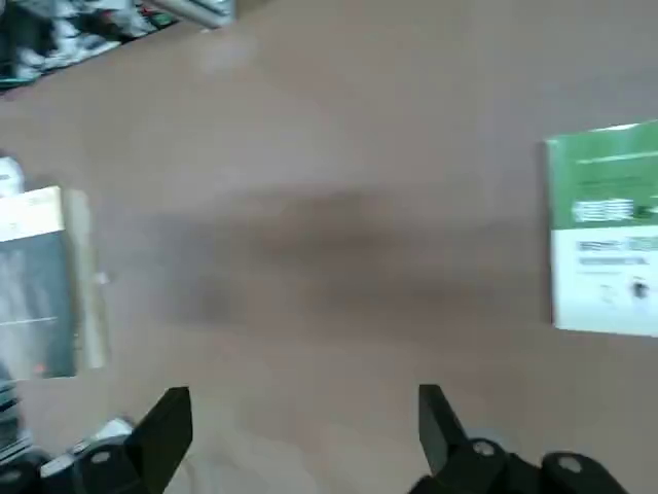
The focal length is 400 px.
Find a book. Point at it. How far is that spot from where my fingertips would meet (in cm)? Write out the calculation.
Where the fingertips would meet: at (308, 388), depth ≈ 15.6 cm
Book: at (604, 169), depth ≈ 44.5 cm
Ahead = object depth - fingertip depth = 44.5 - 15.6 = 28.9 cm
Right of the fingertips ≈ 31.7 cm
Down from the fingertips ≈ -14.4 cm
Straight-line distance = √(ahead² + right² + down²) = √(28.9² + 31.7² + (-14.4)²) = 45.2 cm
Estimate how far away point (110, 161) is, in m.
0.956
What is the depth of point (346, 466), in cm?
75.0
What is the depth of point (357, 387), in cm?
71.1
